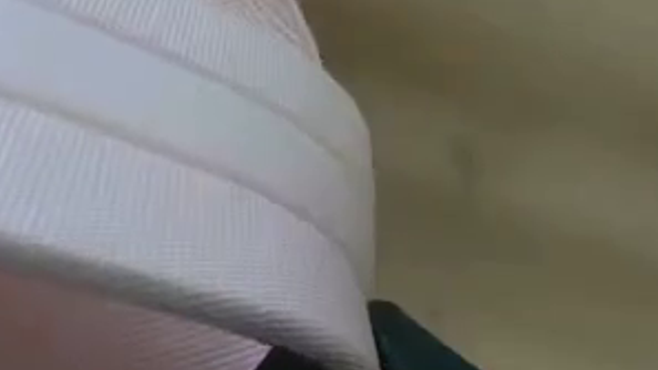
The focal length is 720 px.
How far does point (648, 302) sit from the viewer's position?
268mm

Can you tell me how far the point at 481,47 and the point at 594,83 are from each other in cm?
4.4

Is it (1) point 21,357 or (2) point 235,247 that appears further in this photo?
(1) point 21,357

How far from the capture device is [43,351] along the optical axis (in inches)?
4.87

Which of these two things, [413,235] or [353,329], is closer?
[353,329]

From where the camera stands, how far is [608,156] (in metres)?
0.27

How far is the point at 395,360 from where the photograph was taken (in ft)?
0.27

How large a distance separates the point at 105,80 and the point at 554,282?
0.707 ft

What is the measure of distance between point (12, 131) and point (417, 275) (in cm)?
20.6

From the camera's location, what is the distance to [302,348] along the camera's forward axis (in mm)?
84

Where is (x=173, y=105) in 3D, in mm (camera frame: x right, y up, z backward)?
(-21, 10, -95)

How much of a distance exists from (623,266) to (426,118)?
9.1cm

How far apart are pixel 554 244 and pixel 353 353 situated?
0.667ft

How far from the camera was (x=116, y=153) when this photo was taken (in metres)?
0.09

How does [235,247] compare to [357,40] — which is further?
[357,40]

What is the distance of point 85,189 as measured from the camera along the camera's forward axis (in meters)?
0.08

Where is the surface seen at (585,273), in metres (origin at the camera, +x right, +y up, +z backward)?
(0.095, -0.033, -0.269)

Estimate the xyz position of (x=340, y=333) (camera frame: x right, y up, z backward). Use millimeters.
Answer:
(1, -18, -88)

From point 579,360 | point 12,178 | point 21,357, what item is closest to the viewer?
point 12,178

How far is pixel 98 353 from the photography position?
125 millimetres

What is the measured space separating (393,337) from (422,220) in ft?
0.61

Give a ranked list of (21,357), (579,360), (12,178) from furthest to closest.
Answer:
1. (579,360)
2. (21,357)
3. (12,178)

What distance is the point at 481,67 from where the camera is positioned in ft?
0.91
